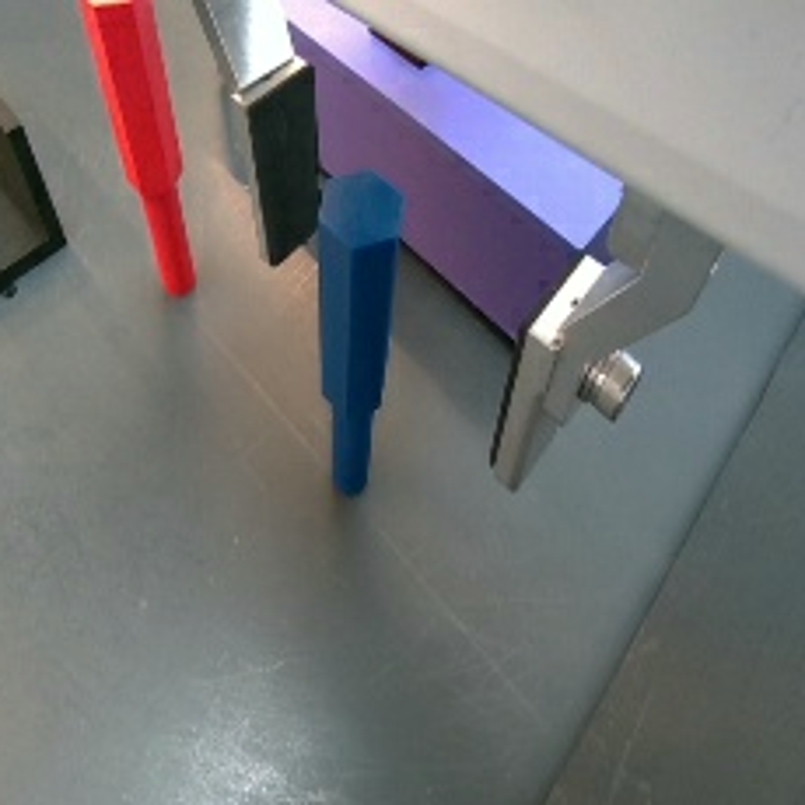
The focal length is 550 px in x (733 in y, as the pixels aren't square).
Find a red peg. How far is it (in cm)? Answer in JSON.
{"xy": [124, 36], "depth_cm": 17.5}
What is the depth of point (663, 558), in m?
0.211
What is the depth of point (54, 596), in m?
0.193
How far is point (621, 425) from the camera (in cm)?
23.6
